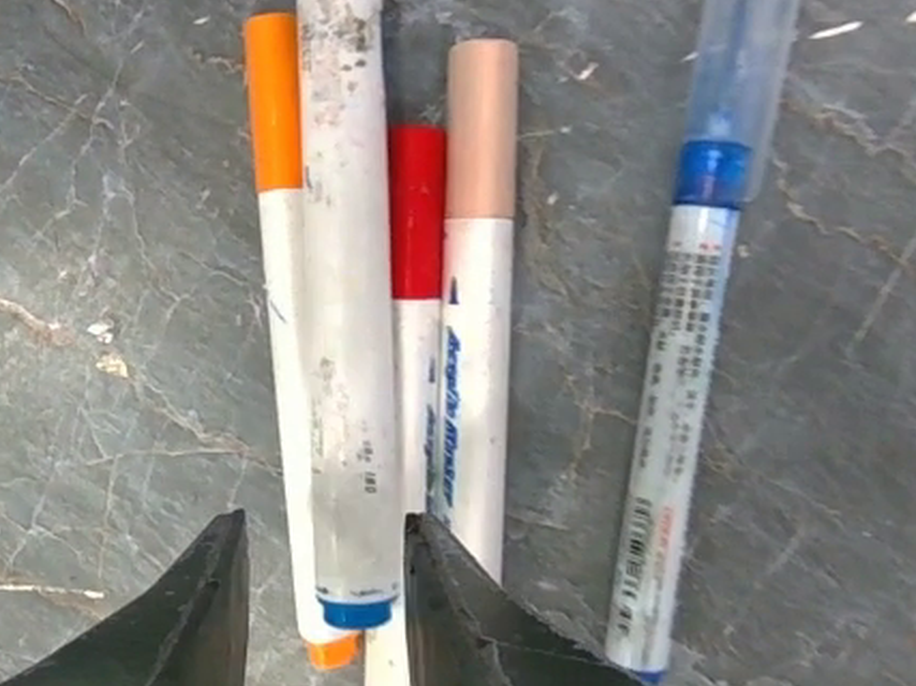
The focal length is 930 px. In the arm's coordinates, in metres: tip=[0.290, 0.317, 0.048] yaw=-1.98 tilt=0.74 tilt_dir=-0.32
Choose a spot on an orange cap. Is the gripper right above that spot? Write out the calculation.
Orange cap: pixel (275, 26)
Going straight down, the gripper lands at: (335, 506)
Offset right in the picture ≈ -0.011 m
Offset up in the picture ≈ 0.083 m
Picture right, in the arm's axes = (cos(yaw), sin(yaw)) = (cos(-1.98), sin(-1.98)) = (-0.398, -0.917)
Picture up, in the arm's axes = (-sin(yaw), cos(yaw)) = (0.917, -0.398)
Move = offset right × picture right + offset up × picture up = -0.011 × (-0.398, -0.917) + 0.083 × (0.917, -0.398) = (0.080, -0.023) m
New position = tip + move = (0.290, 0.317) + (0.080, -0.023) = (0.370, 0.294) m
Length of the move = √(0.080² + (-0.023)²) = 0.083 m
Lined up (within 0.02 m)? 0.083 ≥ 0.02, so no
